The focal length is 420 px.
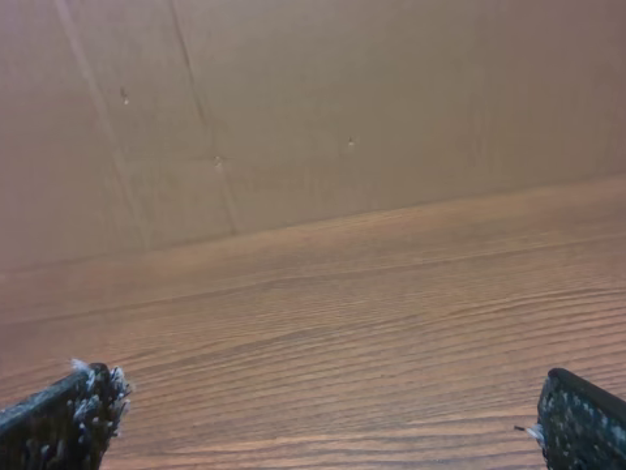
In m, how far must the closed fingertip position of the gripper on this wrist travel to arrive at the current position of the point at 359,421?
0.234

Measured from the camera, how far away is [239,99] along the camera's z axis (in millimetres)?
579

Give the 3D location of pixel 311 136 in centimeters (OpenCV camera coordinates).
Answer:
(-0.2, -13.8, 59.5)

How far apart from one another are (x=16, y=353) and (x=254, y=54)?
0.449m

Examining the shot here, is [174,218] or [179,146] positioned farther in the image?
[174,218]

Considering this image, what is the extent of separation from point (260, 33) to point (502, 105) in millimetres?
337

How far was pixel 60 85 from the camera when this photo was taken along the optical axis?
1.908ft

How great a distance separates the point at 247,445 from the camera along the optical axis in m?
0.306

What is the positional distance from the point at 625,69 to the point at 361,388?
547mm

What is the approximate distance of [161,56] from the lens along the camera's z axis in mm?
560

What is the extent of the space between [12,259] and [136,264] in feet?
0.765

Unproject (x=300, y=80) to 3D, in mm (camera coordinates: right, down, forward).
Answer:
(-16, -206, 564)

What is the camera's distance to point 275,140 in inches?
23.59

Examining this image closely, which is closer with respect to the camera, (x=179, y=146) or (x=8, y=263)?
(x=179, y=146)

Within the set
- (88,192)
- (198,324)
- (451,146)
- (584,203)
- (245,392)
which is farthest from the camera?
(88,192)

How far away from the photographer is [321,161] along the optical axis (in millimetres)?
609

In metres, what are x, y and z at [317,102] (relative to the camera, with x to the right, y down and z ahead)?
(0.007, -0.180, 0.574)

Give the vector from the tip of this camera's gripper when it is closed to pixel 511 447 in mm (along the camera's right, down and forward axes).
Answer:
(121, 100, 165)

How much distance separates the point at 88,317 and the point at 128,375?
0.153 meters

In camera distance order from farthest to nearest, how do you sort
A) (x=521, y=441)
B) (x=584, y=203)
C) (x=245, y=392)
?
(x=584, y=203) > (x=245, y=392) > (x=521, y=441)

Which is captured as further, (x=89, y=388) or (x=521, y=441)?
(x=521, y=441)

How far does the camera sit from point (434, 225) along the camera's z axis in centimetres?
55.7

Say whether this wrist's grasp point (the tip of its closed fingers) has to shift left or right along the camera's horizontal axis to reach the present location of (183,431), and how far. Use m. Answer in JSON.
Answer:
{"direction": "left", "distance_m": 0.105}

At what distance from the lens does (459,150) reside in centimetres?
59.2

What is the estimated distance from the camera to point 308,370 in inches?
14.25

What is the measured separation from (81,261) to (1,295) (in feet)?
0.360

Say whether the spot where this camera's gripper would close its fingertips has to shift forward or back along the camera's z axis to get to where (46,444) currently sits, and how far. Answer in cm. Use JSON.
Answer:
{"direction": "back", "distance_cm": 2.2}
